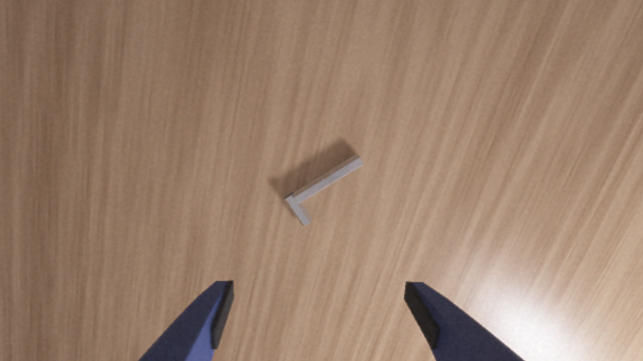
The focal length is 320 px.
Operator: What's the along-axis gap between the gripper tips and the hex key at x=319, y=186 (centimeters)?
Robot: 11.4
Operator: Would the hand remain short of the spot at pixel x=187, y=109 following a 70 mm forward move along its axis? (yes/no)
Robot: Yes
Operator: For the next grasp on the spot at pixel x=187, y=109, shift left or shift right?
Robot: left
